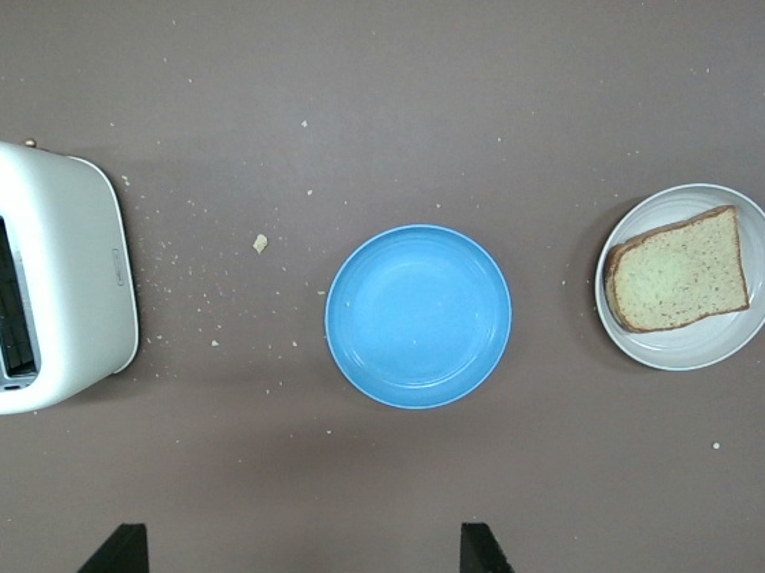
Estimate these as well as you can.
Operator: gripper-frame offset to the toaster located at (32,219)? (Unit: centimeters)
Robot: 23.0 to the left, 13.0 up, 25.7 forward
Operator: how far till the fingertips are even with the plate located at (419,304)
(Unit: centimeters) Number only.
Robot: 42.1
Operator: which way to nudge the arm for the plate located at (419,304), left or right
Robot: right
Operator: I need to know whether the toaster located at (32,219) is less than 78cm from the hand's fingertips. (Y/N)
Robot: Y
